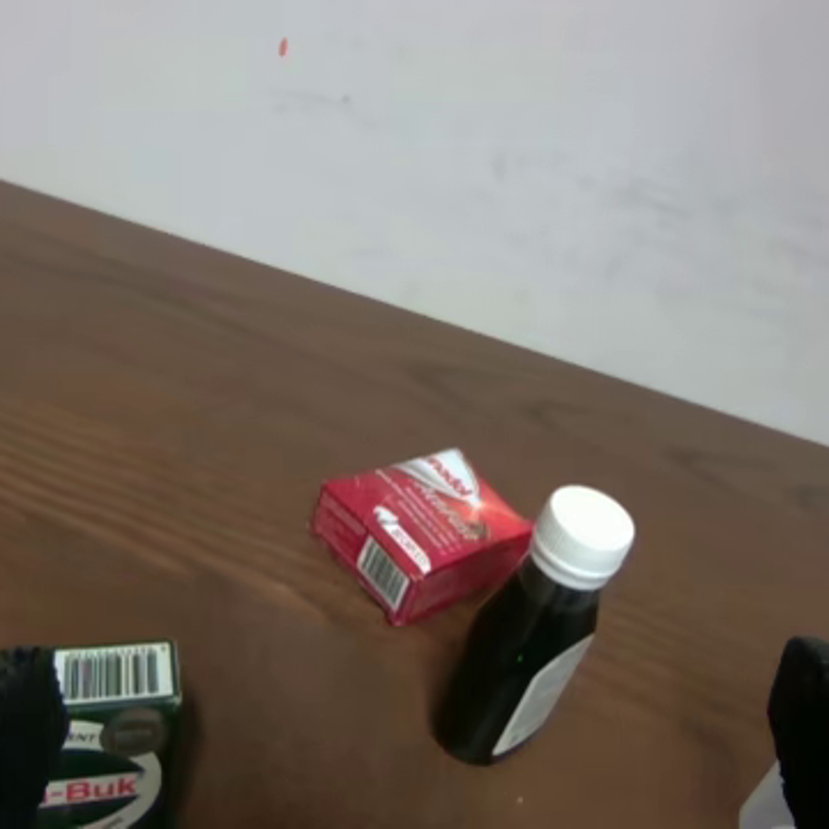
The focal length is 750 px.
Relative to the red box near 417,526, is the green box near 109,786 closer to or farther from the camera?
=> Closer.
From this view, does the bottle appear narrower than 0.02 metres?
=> No.
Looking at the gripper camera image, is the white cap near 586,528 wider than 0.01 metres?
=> Yes.
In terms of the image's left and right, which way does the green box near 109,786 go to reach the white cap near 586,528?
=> Right.
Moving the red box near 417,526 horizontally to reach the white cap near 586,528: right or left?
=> Right.
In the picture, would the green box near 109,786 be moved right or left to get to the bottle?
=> Right.
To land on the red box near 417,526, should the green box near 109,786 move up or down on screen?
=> Up.
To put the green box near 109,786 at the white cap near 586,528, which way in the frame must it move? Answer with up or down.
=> Up.
